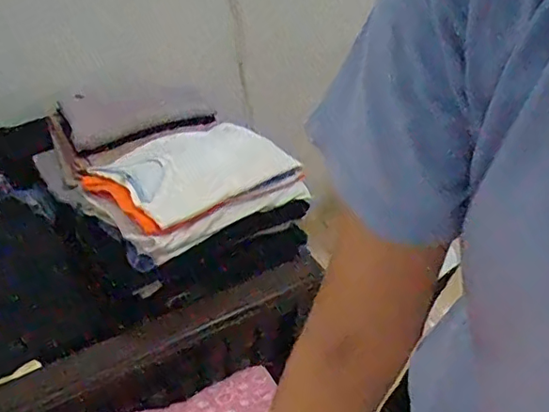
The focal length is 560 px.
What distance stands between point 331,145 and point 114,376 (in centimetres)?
60.8

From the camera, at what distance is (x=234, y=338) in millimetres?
912

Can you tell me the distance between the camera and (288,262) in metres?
0.958

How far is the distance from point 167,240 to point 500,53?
22.07 inches

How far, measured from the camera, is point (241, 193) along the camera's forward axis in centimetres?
88.6

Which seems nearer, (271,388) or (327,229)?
(271,388)

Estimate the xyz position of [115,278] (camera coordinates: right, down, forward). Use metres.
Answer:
(-0.230, 0.105, 0.813)

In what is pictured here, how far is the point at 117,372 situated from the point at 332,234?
42.2cm

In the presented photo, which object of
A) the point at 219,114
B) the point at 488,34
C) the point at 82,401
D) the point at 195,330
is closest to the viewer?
the point at 488,34

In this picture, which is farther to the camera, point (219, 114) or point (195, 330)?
point (219, 114)

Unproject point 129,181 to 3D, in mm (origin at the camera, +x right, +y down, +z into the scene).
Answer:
(-218, -37, 847)

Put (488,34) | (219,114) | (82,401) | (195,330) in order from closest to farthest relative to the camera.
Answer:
1. (488,34)
2. (82,401)
3. (195,330)
4. (219,114)

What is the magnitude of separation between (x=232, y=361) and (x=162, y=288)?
17.7 centimetres

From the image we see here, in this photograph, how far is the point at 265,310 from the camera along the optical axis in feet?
3.061

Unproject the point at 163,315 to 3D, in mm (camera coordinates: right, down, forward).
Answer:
(-169, 166, 856)

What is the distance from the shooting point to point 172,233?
2.638 ft

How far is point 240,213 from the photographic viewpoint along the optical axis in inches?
35.19

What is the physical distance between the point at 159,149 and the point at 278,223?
0.242m

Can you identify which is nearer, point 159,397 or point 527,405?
point 527,405

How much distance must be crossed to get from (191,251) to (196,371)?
7.50 inches

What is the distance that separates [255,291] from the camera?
3.033ft

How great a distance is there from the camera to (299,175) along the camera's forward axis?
3.099ft

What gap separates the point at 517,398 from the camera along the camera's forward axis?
1.307 ft
